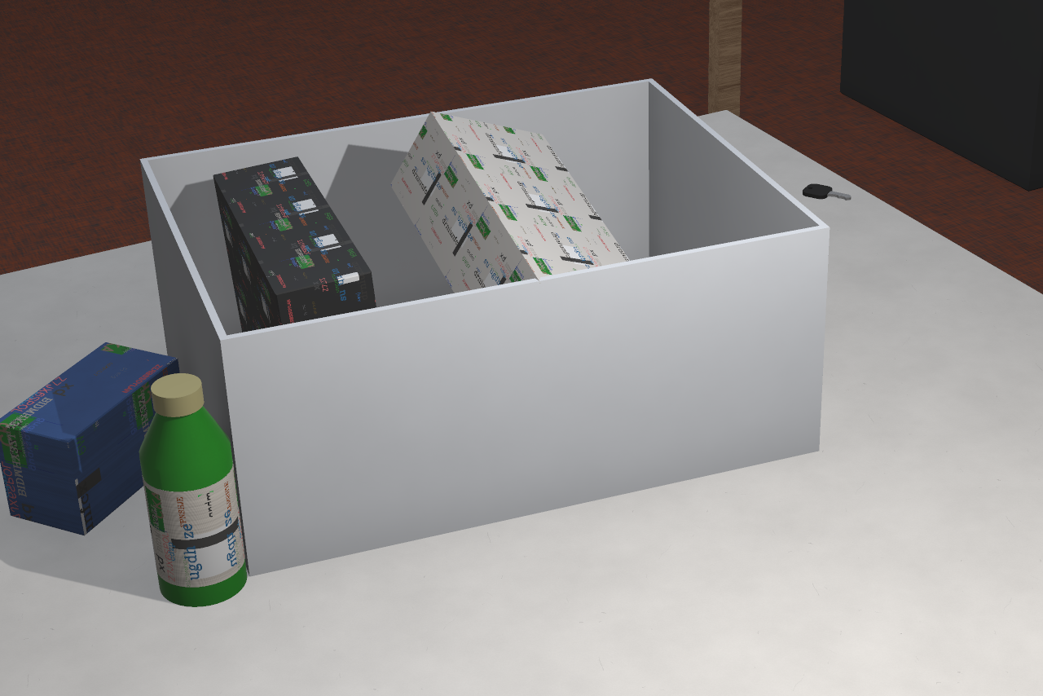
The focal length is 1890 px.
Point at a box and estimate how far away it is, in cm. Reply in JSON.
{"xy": [498, 205], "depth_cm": 122.6}
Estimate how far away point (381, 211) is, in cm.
144.8
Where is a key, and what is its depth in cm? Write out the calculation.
Location: (823, 192)
Endpoints: (804, 188), (850, 198)
Size in pixels = sqrt((850 - 804)^2 + (198 - 188)^2) = 47 px
Real size: about 4.1 cm
Depth = focal length * real size / size in pixels = 1890 * 4.1 / 47 = 164.9 cm
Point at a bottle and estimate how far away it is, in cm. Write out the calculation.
Location: (191, 497)
Endpoints: (174, 374), (205, 605)
Size in pixels = sqrt((205 - 174)^2 + (605 - 374)^2) = 233 px
Real size: about 14.8 cm
Depth = focal length * real size / size in pixels = 1890 * 14.8 / 233 = 120.1 cm
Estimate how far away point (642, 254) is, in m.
1.54
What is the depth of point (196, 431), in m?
1.13
